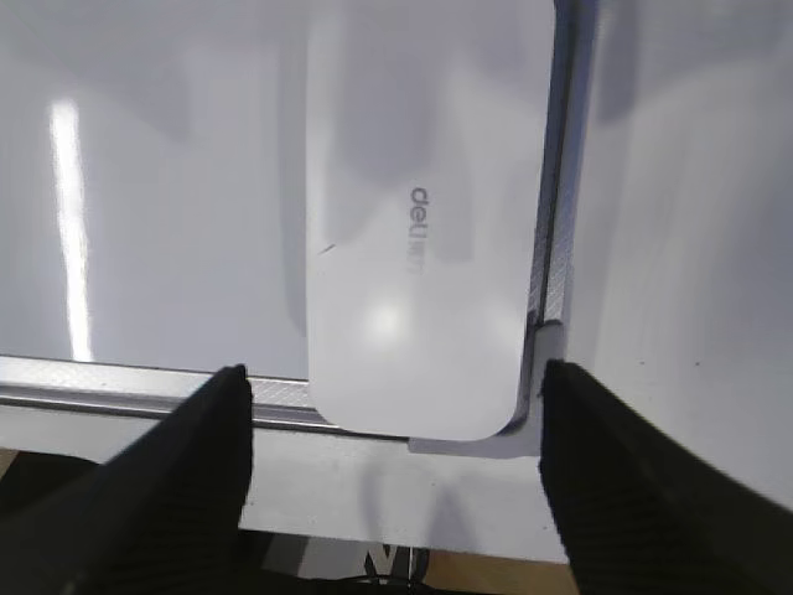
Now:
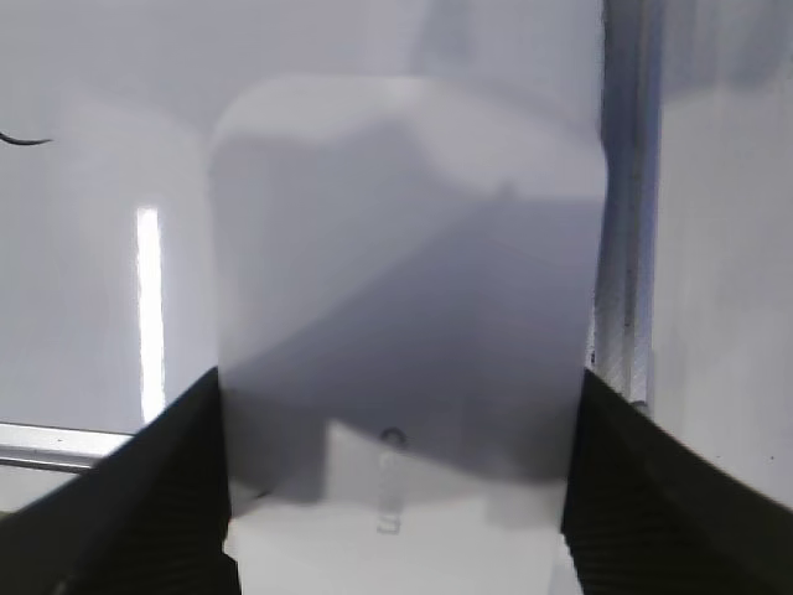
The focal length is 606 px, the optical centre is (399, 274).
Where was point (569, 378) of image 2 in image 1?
moved
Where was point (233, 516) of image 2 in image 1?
moved
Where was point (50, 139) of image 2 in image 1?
out of view
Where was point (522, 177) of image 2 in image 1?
out of view
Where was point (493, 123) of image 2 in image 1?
out of view
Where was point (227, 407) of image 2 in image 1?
on the gripper
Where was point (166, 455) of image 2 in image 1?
on the gripper
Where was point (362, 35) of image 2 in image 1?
out of view
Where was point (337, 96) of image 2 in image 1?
out of view
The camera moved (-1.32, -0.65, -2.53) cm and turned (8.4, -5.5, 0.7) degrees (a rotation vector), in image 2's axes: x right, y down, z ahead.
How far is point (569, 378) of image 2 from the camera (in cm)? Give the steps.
In image 1: it moved, so can't triangulate
Depth ≈ 10.0 cm
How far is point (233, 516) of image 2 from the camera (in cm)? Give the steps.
In image 1: it moved, so can't triangulate
Depth ≈ 11.0 cm
